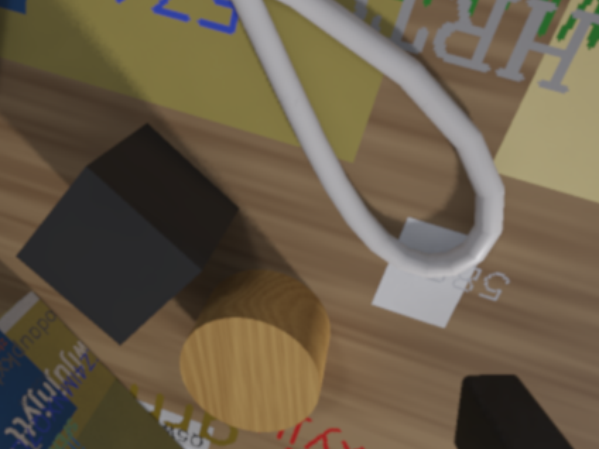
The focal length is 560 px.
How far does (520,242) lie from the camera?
0.462 ft

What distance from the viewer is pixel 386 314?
6.12 inches

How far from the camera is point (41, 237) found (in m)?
0.122

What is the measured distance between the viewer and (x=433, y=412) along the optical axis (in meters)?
0.168

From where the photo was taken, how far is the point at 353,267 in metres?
0.151

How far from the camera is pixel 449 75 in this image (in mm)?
126

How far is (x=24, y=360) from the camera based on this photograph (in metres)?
0.157

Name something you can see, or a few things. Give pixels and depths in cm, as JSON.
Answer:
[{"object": "cylinder", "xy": [257, 352], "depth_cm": 13.8}, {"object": "cube", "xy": [129, 233], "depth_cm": 11.8}]

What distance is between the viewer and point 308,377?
13.9 centimetres

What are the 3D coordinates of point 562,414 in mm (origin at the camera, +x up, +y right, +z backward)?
(-51, 70, -161)
